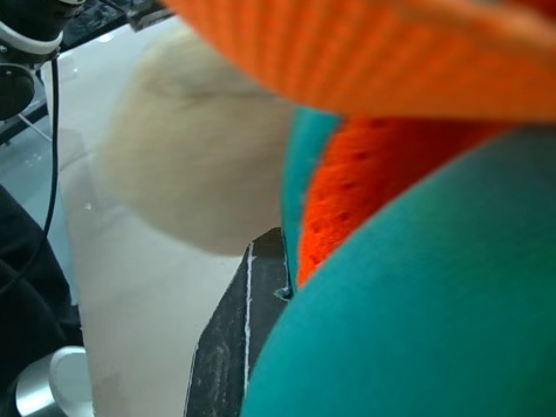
Is pixel (139, 364) less than 60 cm away from where the picture was taken? Answer yes or no.
Yes.
Say the depth of pixel (464, 143).
6.4 cm.
Is pixel (458, 366) further back in the scene than pixel (101, 306)? Answer yes or no.
No.
how far away is pixel (95, 278) from the camera in this shot
35.6 cm.
How far back from the lens is pixel (204, 400)?
6.3 cm.
How far is pixel (396, 18) located from pixel (95, 278)?
35.3 cm.
Please tell me the depth of pixel (396, 18) as seen from the camera.
4.6 cm.
